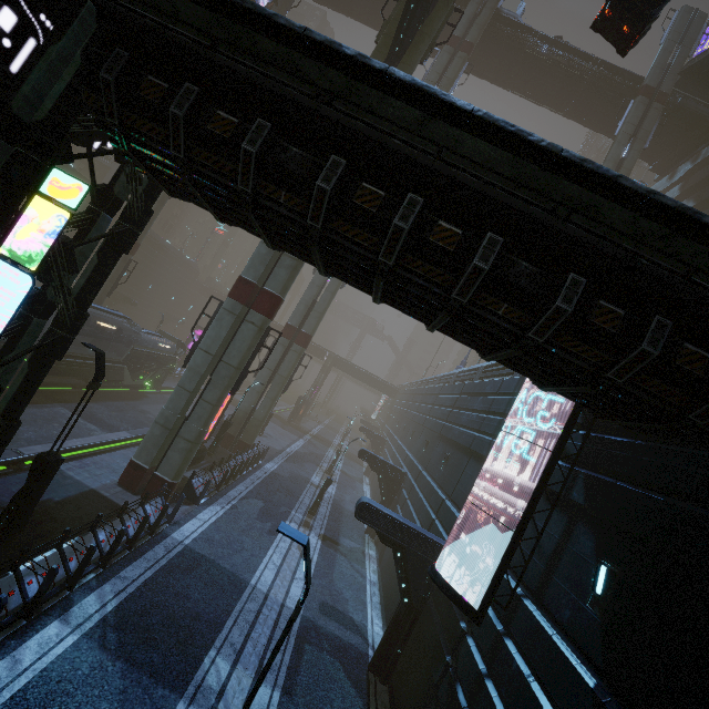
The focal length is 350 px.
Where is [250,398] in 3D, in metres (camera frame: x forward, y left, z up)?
(25.81, 7.54, -3.19)

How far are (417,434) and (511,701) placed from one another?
22.2 metres

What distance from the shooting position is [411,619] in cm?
1207

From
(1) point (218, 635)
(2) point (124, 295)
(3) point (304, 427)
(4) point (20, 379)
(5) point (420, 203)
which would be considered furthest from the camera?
(3) point (304, 427)

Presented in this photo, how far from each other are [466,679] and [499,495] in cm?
497

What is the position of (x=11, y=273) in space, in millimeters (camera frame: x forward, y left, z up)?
(5980, 5784, 1374)

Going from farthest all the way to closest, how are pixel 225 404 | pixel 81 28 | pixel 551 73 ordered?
pixel 551 73
pixel 225 404
pixel 81 28

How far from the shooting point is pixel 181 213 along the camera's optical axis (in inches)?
2505

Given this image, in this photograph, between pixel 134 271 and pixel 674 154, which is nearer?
pixel 674 154

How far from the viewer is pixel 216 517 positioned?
16344 millimetres

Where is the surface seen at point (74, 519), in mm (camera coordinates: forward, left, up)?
(11789, 9302, -5471)

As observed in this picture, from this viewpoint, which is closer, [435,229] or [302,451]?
[435,229]

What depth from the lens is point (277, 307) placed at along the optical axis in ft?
51.4

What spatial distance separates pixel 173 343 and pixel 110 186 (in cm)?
2482

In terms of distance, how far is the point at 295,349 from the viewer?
85.7 feet

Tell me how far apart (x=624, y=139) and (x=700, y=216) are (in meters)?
32.2

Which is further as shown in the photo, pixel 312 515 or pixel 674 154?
pixel 674 154

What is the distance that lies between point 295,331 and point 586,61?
33.7 m

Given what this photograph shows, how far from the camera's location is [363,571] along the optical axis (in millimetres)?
18875

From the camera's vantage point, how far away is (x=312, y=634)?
12.4 m

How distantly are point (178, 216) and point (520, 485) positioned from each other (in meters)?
70.3

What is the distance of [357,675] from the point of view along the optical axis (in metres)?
11.7

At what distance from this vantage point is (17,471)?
46.5 feet
